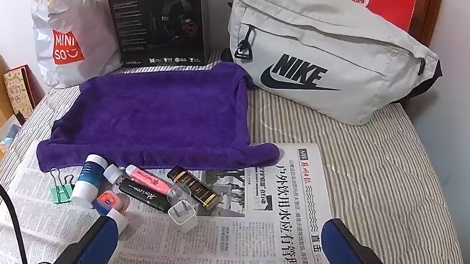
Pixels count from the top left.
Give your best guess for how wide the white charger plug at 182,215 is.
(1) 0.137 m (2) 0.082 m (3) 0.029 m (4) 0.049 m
(3) 0.029 m
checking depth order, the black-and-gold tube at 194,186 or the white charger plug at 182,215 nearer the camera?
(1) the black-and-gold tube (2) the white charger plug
(2) the white charger plug
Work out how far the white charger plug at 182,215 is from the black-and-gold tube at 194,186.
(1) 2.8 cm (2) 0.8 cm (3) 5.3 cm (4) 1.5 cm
(3) 5.3 cm
